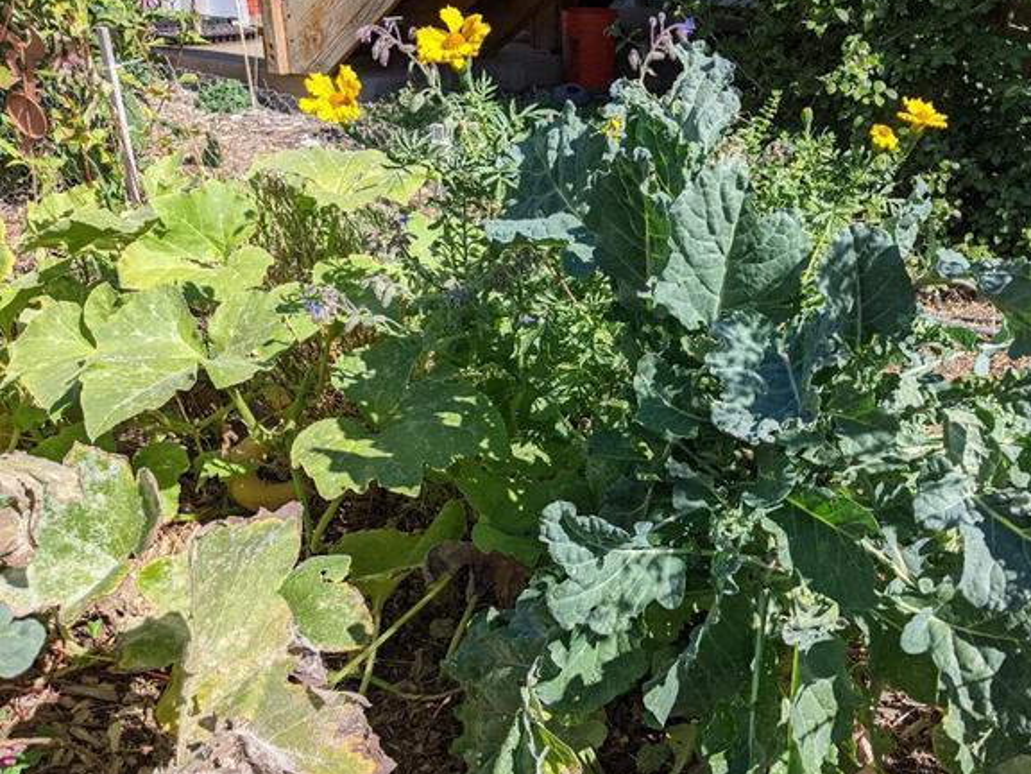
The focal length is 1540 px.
Prompt: how wide is the wilted leaf at (x=328, y=604), more than 10 cm? Return a boolean.
Response: false

Prompt: please estimate depth for the wilted leaf at (x=328, y=604)
Answer in cm.
Response: 182 cm, roughly.

